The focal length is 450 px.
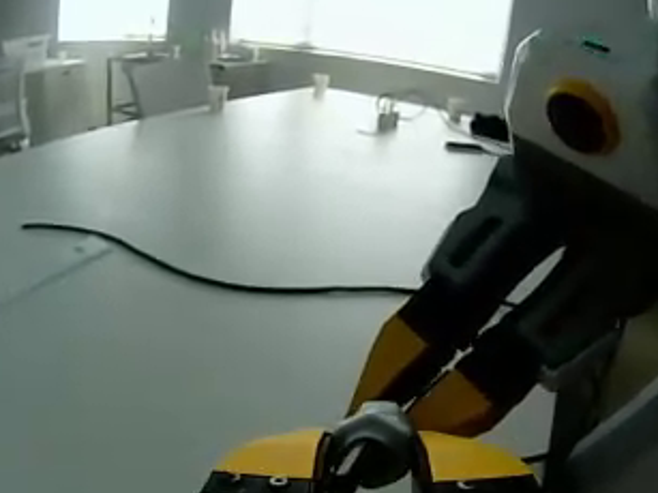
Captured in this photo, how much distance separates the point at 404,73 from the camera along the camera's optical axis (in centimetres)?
246.6

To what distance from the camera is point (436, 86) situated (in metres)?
2.40

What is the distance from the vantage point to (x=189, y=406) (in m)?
0.36

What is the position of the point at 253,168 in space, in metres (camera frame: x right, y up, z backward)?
(-0.160, 0.164, -0.941)

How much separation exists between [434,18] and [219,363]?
2460mm

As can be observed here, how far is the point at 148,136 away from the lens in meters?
1.12

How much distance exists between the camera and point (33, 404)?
0.33m

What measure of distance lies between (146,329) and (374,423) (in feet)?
1.27

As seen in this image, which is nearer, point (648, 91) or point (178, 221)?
point (648, 91)

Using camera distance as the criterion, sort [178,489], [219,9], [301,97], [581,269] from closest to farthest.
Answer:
[581,269], [178,489], [301,97], [219,9]

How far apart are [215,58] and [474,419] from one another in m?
3.29

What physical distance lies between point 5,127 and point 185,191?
272.6cm

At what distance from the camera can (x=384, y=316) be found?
0.51 m

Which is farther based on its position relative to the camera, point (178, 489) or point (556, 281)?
point (178, 489)

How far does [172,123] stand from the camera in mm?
1258

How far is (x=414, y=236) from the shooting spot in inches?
27.63

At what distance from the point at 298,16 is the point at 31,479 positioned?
9.792 feet

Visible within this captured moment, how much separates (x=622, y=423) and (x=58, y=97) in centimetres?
396.1

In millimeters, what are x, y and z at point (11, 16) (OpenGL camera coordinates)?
(-4249, 2917, -4296)

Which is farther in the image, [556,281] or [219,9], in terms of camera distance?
[219,9]

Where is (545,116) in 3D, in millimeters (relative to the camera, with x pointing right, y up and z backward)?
(72, 44, -136)

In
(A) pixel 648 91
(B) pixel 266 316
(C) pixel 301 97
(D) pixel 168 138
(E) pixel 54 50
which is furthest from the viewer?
(E) pixel 54 50

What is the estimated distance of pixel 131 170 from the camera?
868 mm
